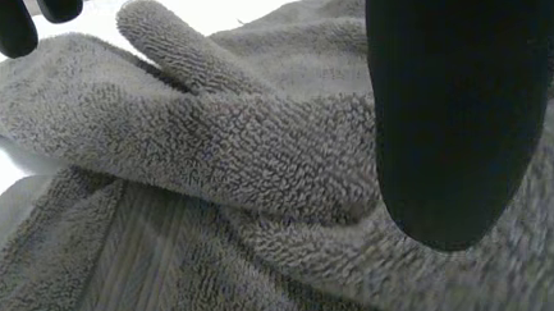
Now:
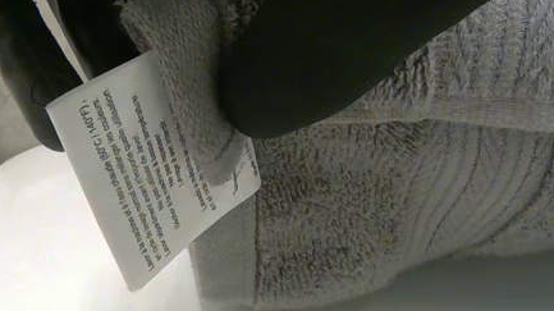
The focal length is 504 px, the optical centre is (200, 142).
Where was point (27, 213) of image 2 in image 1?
out of view
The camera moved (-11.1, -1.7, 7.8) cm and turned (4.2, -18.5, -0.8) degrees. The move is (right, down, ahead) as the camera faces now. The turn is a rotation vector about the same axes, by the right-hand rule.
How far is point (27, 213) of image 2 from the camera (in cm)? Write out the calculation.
Same point in image 1: out of view, so can't triangulate
Estimated depth ≈ 49.0 cm
